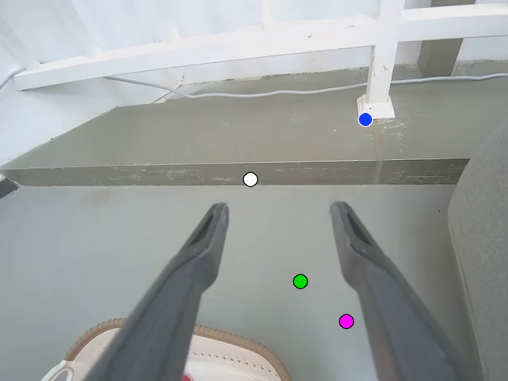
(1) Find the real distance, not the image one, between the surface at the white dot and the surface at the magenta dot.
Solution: 331 millimetres
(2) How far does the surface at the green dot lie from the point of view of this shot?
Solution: 440 millimetres
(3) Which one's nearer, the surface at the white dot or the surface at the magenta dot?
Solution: The surface at the magenta dot
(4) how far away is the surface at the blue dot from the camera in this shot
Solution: 544 millimetres
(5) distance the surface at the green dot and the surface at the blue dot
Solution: 364 millimetres
